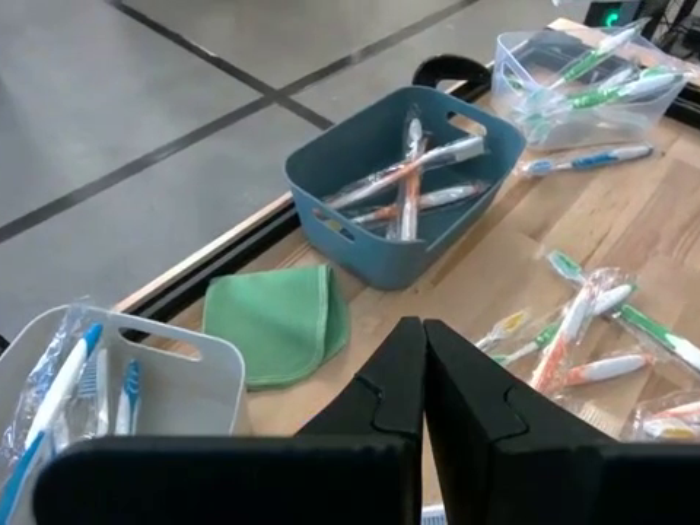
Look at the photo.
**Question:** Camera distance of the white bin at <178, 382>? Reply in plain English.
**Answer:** Along the camera's viewing axis, the white bin at <178, 382> is 32.3 cm out.

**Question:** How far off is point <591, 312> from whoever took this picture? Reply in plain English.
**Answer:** The depth of point <591, 312> is 37.6 cm.

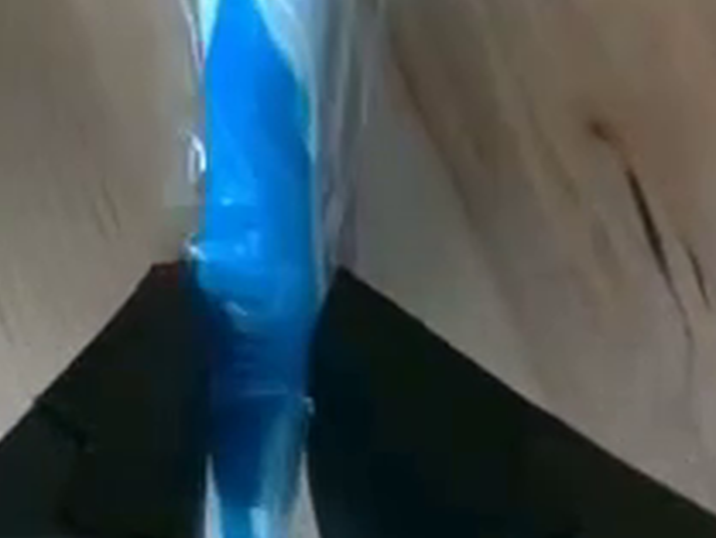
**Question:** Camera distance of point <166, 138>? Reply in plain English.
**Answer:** Along the camera's viewing axis, point <166, 138> is 10.2 cm out.

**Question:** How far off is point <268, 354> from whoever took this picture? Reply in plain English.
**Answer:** The depth of point <268, 354> is 9.8 cm.

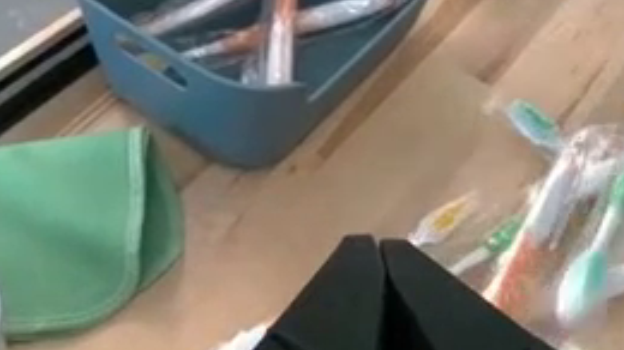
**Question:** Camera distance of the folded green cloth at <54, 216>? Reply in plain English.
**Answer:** Along the camera's viewing axis, the folded green cloth at <54, 216> is 35.8 cm out.

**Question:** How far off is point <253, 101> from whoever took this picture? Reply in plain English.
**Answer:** The depth of point <253, 101> is 34.6 cm.

